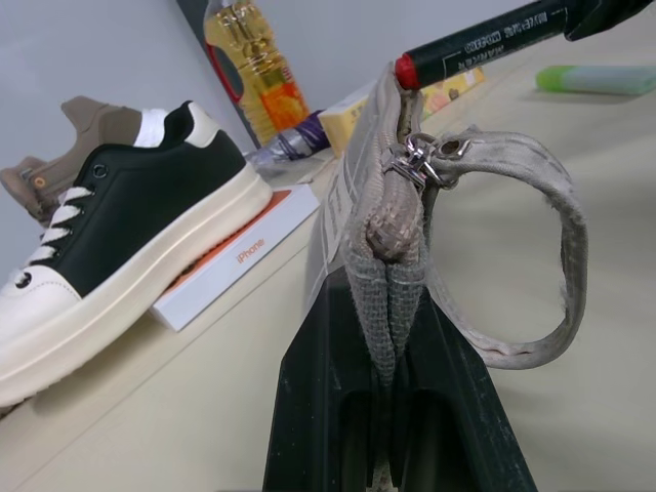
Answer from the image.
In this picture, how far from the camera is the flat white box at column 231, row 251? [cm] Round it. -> The depth is 33 cm.
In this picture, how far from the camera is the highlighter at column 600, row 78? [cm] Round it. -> The depth is 33 cm.
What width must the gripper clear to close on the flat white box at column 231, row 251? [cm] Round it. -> Roughly 3 cm.
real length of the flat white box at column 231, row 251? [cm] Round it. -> It measures roughly 18 cm.
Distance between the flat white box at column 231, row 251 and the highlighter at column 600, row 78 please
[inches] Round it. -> Roughly 13 in.
